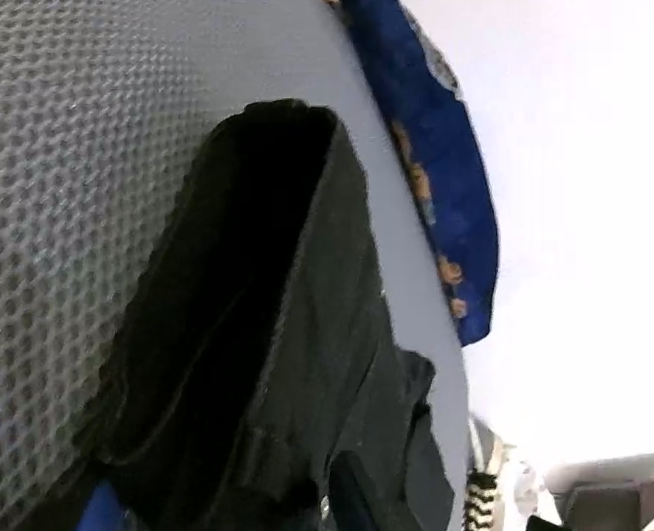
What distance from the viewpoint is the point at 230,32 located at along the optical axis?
0.20 meters

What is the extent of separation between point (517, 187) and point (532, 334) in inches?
16.65

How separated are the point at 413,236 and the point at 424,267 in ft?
0.16

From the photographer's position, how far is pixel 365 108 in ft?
1.57

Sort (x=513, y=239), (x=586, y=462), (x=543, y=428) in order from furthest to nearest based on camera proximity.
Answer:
(x=586, y=462)
(x=543, y=428)
(x=513, y=239)

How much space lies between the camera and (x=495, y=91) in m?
0.65

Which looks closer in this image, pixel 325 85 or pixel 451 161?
pixel 325 85

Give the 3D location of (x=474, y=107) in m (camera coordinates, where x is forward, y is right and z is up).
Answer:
(0.673, 0.245, 0.255)

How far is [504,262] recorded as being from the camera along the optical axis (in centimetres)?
88.1

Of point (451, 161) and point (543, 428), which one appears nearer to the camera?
point (451, 161)

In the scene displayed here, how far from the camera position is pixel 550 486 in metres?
1.69

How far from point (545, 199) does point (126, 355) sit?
0.83 metres

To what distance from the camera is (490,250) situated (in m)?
0.75

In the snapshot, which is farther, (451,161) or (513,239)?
(513,239)

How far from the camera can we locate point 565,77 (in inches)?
24.35

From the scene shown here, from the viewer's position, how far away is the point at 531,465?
4.790 feet

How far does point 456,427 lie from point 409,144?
46.5cm

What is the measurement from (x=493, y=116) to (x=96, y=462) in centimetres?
73.8

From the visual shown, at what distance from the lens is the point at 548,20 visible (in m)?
0.56

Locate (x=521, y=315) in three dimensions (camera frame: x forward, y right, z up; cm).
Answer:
(98.0, 45.5, -9.7)

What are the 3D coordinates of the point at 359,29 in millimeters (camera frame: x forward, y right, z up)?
(512, 54, 293)

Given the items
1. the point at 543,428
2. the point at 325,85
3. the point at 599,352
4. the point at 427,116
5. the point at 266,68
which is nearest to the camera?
the point at 266,68

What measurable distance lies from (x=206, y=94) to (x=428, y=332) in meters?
0.43
